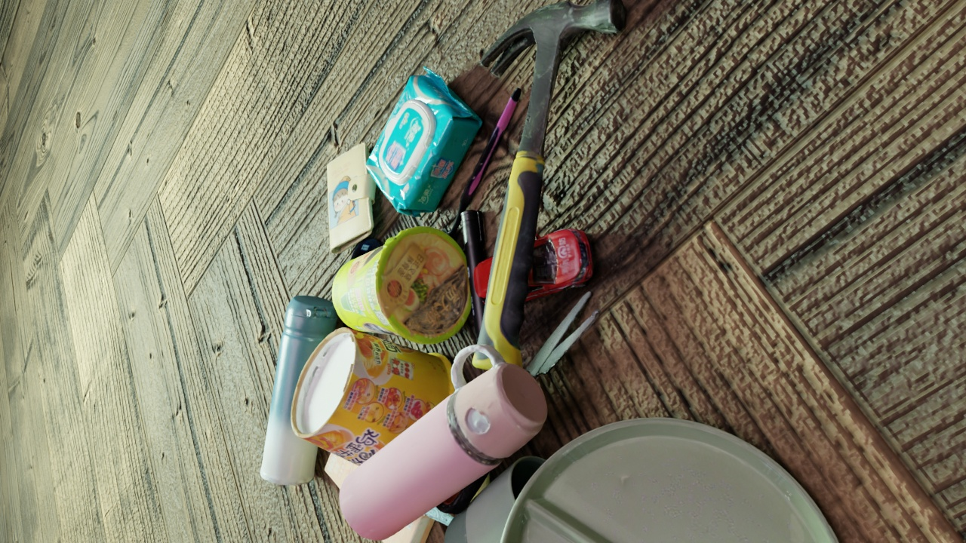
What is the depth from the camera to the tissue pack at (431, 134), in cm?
71.6
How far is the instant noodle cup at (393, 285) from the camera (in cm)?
69.5
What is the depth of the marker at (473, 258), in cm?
66.9
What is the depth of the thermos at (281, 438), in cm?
82.9
